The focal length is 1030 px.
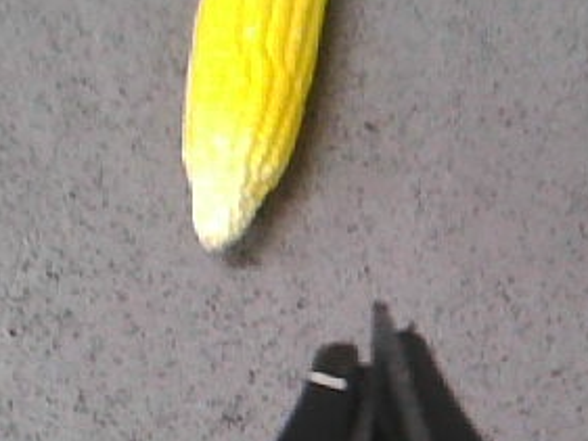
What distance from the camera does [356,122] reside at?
1.350ft

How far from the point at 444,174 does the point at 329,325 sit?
8.0 cm

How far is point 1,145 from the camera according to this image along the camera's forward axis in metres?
0.415

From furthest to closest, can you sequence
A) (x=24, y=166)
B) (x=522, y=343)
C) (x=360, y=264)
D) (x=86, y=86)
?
(x=86, y=86), (x=24, y=166), (x=360, y=264), (x=522, y=343)

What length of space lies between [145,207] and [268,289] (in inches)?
2.40

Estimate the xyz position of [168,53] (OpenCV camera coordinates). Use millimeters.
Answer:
(-54, -72, 443)

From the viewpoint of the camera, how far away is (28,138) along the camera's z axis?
41.6 centimetres

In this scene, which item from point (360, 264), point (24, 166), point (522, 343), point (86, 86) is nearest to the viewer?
point (522, 343)

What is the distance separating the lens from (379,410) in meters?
0.096

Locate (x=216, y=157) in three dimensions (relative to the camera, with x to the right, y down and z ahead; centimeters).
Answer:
(-2.7, -2.2, 36.0)

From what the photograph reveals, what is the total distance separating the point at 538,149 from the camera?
39.6 cm

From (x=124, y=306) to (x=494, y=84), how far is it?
0.174 metres

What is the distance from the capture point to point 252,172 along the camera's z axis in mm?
360

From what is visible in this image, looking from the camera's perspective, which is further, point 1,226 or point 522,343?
point 1,226

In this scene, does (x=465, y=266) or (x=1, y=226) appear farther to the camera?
(x=1, y=226)

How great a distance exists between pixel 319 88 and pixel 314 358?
0.431 feet

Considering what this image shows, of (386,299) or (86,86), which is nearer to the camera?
(386,299)

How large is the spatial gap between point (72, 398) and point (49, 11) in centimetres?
19.9

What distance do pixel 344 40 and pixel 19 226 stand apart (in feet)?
0.511

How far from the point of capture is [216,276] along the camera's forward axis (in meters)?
0.368

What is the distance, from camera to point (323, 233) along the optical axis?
377 millimetres

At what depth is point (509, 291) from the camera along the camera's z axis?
0.356 metres

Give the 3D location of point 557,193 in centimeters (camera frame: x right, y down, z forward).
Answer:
(9.9, -1.0, 38.2)
